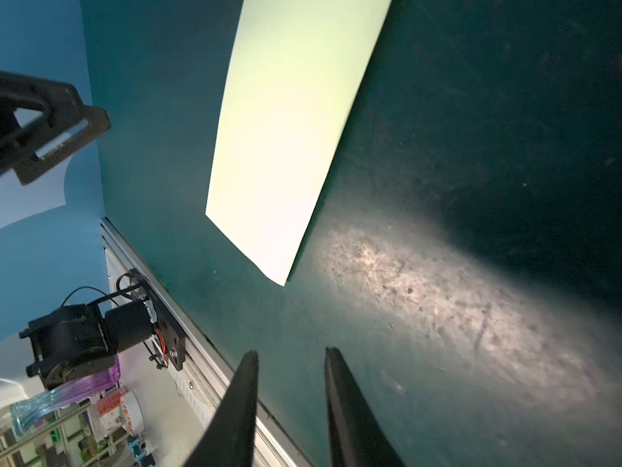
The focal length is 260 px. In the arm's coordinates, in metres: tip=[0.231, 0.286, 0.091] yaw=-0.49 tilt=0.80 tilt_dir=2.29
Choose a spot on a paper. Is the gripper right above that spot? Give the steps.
Paper: pixel (304, 44)
Spot straight below the gripper: (378, 288)
Offset right in the picture ≈ -0.054 m
Offset up in the picture ≈ 0.131 m
Picture right, in the arm's axes = (cos(yaw), sin(yaw)) = (cos(-0.49), sin(-0.49)) = (0.882, -0.471)
Picture up, in the arm's axes = (-sin(yaw), cos(yaw)) = (0.471, 0.882)
Move = offset right * picture right + offset up * picture up = -0.054 * (0.882, -0.471) + 0.131 * (0.471, 0.882) = (0.014, 0.141) m
Target = tip + move = (0.231, 0.286) + (0.014, 0.141) = (0.245, 0.427) m
Length of the move = sqrt(0.014^2 + 0.141^2) = 0.142 m
Lined up (within 0.02 m)? 0.142 >= 0.02, so no
